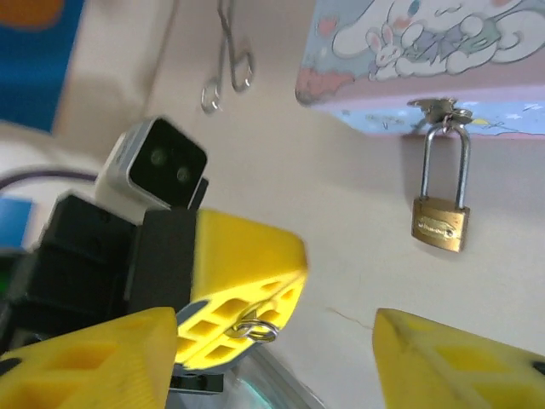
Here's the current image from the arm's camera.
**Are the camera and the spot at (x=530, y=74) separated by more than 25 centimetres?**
No

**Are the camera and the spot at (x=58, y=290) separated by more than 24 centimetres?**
No

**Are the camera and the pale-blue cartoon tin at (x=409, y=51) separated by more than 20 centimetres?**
No

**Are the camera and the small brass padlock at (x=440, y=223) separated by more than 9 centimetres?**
Yes

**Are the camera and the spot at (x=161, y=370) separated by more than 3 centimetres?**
Yes

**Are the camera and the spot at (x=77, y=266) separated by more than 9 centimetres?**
Yes

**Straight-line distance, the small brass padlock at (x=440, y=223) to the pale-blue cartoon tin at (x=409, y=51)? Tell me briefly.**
Around 9.5 centimetres, point to point.

